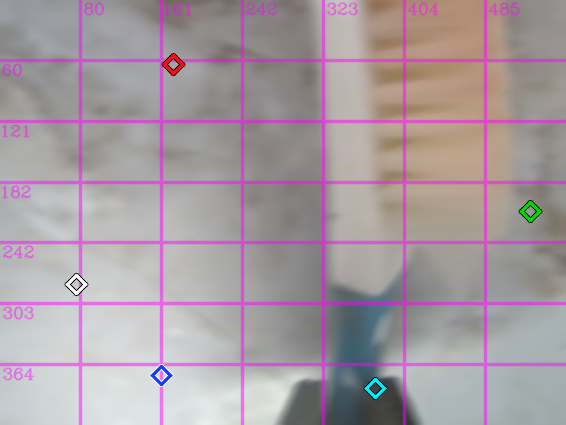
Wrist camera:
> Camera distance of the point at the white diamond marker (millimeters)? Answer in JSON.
{"answer_mm": 110}
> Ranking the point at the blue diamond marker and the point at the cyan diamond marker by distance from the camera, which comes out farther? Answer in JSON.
{"answer": "point at the blue diamond marker"}
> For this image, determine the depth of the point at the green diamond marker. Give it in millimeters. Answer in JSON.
{"answer_mm": 103}
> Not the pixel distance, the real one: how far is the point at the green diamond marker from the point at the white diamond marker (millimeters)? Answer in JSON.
{"answer_mm": 113}
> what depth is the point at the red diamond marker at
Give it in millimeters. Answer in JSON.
{"answer_mm": 98}
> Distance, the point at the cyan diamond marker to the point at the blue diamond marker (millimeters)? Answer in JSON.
{"answer_mm": 54}
